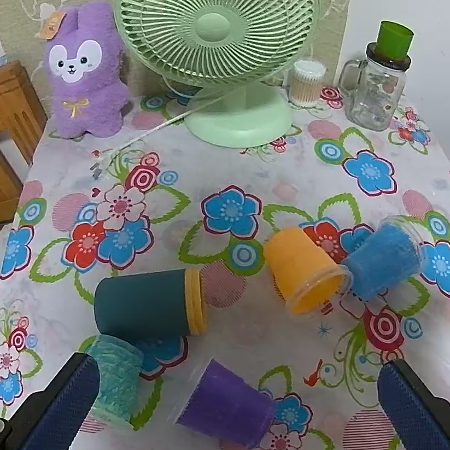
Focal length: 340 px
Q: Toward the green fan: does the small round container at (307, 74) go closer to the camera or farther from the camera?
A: closer
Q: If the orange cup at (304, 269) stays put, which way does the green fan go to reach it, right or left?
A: right
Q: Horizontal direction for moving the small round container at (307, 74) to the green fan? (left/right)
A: left
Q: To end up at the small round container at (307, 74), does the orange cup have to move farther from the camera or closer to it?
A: farther
